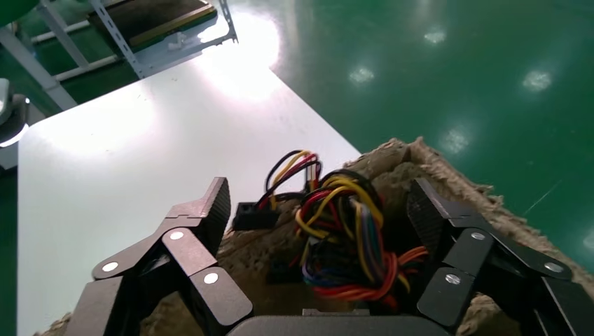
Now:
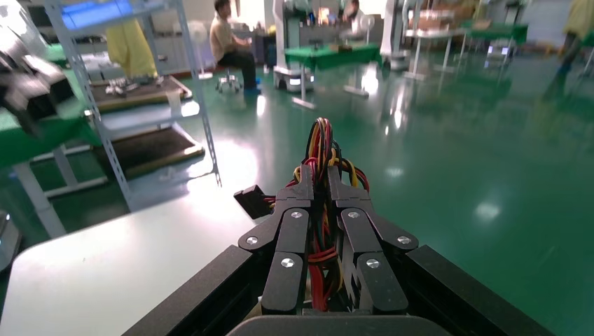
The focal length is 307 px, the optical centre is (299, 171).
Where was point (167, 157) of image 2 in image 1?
[173, 20]
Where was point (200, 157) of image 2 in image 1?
[213, 20]
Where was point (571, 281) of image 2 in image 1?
out of view
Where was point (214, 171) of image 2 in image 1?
[231, 35]
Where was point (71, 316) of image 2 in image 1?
[89, 193]
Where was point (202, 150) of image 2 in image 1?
[213, 9]
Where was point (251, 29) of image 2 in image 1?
out of view
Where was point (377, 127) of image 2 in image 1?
out of view
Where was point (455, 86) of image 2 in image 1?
out of view
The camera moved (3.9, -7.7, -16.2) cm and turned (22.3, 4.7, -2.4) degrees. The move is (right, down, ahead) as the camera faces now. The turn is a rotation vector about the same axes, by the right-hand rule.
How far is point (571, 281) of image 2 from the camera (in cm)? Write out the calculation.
In image 1: out of view, so can't triangulate
Depth ≈ 151.4 cm
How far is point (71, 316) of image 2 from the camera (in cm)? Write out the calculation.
In image 1: (89, 193)
Lens distortion: small
Corrected for the turn = (89, 193) rotated by (-22.3, -4.7, 2.4) degrees = (19, 318)
Disparity in x = 19 - 71 = -52 px
Pixels from centre = 19 - 299 = -280 px
Depth = (focal length × move right - pixels from centre × move ahead) / disparity = (307 × 3.9 - (-280) × (-16.2)) / (-52) = (1197.3 - 4536) / (-52) = -3338.7 / (-52) = 64.2 cm
